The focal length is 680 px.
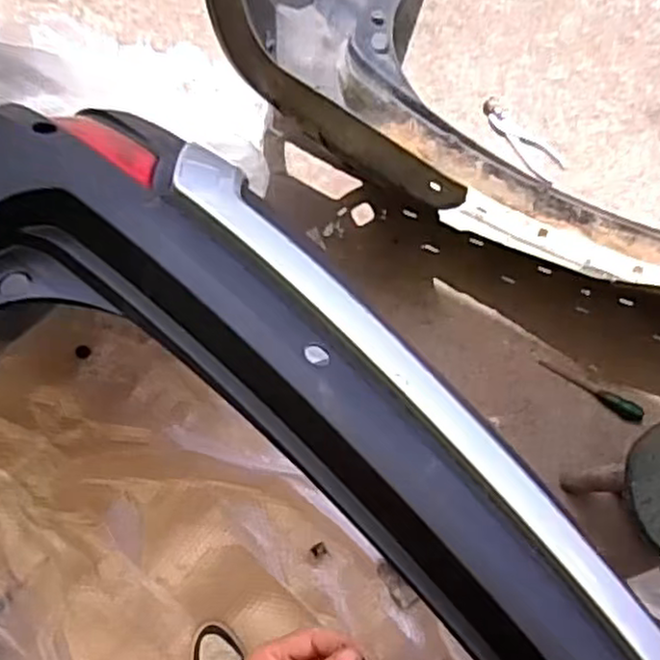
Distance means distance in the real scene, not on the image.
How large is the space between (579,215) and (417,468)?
1.019m

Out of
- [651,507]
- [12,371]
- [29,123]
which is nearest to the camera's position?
[29,123]

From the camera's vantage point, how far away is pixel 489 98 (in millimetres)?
1689

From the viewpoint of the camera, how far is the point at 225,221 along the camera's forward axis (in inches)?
33.58

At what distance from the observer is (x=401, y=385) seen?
76.4cm

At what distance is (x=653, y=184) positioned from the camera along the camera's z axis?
1.648 meters

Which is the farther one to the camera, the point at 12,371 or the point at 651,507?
the point at 12,371

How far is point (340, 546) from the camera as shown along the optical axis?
1.291m

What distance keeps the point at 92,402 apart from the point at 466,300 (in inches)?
32.08

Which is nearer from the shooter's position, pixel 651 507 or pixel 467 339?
pixel 651 507

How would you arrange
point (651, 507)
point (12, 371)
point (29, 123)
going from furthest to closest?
point (12, 371) → point (651, 507) → point (29, 123)

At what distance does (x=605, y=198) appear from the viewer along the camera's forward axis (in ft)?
5.338

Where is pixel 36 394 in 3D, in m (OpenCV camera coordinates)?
(-0.587, 0.145, 1.389)

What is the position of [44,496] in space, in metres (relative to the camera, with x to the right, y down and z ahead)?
(-0.557, 0.334, 1.303)

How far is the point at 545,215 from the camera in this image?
1566 millimetres

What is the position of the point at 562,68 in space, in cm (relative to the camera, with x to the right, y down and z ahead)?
(52.8, -55.0, 173.0)

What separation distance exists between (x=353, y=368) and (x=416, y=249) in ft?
2.739

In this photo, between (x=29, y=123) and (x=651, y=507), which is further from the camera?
(x=651, y=507)

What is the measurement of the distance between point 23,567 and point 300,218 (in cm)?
91.6

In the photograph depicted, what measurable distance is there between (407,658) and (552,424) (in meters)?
0.604

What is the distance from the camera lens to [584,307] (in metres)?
1.534

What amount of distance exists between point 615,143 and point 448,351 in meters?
0.605

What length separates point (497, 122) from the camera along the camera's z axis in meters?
1.664
